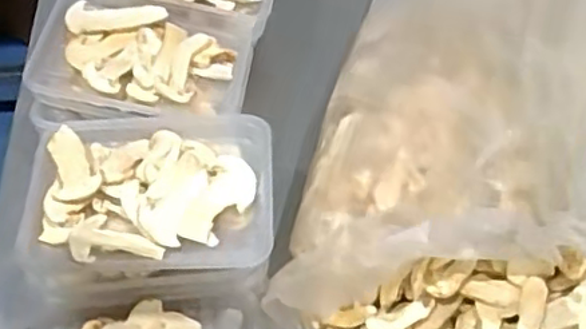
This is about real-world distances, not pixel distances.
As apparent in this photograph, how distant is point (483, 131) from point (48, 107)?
37.4cm

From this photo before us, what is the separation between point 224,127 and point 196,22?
0.157 metres

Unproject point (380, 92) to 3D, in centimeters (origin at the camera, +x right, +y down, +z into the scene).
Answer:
(7.2, -5.9, 61.7)

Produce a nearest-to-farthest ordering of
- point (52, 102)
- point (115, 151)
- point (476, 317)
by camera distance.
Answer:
point (476, 317) < point (115, 151) < point (52, 102)

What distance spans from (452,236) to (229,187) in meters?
0.169

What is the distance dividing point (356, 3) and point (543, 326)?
1.424 feet

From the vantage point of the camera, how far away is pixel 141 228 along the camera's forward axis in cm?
54.5

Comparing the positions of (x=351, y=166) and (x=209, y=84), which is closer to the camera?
(x=351, y=166)

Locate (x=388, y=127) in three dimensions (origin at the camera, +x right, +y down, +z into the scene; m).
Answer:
(0.075, -0.029, 0.595)

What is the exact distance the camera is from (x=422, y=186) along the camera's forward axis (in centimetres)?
55.8

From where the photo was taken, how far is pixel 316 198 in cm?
59.4

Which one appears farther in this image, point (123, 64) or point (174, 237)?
point (123, 64)

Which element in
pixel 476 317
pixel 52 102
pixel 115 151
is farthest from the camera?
pixel 52 102

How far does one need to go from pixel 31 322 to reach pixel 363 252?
296 millimetres

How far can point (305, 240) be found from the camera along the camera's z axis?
23.18 inches

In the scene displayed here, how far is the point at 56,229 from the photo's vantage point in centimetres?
54.4

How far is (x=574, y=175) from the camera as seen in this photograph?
1.434 feet

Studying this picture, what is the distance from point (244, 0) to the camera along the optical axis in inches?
28.59

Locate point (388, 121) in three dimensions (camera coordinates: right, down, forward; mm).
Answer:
(76, -35, 596)

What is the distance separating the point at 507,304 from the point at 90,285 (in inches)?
12.18

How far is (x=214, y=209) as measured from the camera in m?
0.557

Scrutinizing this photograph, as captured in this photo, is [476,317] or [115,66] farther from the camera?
[115,66]

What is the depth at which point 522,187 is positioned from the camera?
0.523 metres
